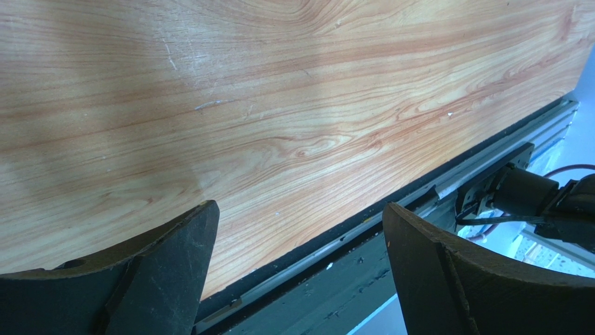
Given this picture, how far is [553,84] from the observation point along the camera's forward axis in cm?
43.1

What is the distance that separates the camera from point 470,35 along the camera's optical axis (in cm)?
24.9

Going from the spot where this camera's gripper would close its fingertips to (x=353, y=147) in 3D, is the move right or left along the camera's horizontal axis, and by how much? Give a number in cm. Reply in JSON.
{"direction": "right", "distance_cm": 3.8}

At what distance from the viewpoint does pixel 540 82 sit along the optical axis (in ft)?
1.293

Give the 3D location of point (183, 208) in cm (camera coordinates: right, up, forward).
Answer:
(-6.0, -1.9, 15.3)

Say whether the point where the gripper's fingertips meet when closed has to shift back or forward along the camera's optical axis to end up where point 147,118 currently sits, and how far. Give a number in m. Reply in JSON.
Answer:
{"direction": "back", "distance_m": 0.023}

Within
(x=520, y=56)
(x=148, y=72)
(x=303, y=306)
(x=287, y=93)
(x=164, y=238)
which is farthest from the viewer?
(x=520, y=56)

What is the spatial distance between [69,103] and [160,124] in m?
0.032

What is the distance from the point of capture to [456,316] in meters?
0.078

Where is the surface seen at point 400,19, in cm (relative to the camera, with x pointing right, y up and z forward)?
(6.3, 9.7, 19.2)

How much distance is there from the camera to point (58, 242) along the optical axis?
0.124 m

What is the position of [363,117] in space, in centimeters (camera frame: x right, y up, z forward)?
(4.3, 3.7, 20.8)

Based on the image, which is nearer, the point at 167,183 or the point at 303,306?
the point at 167,183

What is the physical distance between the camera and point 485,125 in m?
0.341

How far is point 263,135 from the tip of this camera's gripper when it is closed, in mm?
46

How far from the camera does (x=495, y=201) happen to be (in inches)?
16.06

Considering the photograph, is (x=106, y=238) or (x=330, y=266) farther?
(x=330, y=266)

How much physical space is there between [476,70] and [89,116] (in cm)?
30.3

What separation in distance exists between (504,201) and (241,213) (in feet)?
1.236

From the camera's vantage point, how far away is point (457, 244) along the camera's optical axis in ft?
0.301

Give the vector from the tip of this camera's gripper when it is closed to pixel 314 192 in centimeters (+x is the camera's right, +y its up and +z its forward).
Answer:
(0.9, 0.4, 6.0)

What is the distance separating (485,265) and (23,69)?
0.149 metres

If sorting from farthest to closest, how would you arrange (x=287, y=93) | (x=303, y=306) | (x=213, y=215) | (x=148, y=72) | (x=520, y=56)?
(x=520, y=56)
(x=303, y=306)
(x=287, y=93)
(x=213, y=215)
(x=148, y=72)

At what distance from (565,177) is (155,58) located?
0.770m

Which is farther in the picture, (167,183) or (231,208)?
(231,208)

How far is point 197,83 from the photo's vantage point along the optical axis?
13.2 centimetres
